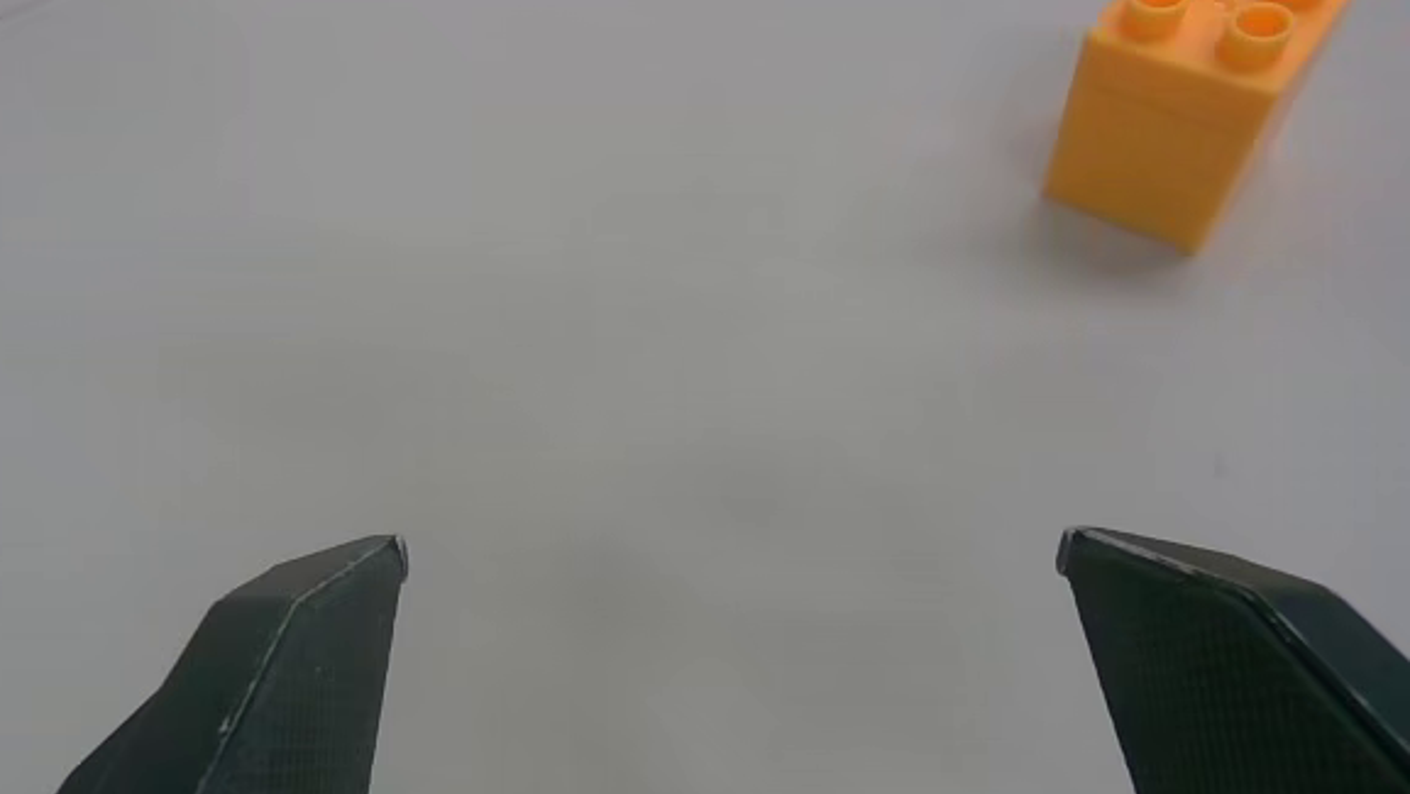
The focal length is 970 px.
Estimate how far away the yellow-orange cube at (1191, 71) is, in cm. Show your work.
True span ≈ 3.2 cm
Endpoints: (1100, 16), (1271, 120)
Apparent span = √((1271 − 1100)² + (120 − 16)²) = 200 px
Distance from the camera = focal length × true span ÷ apparent span = 970 × 3.2 ÷ 200 = 15.5 cm
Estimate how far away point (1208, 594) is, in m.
0.076
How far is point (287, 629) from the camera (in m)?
0.070
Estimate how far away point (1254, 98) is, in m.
0.151
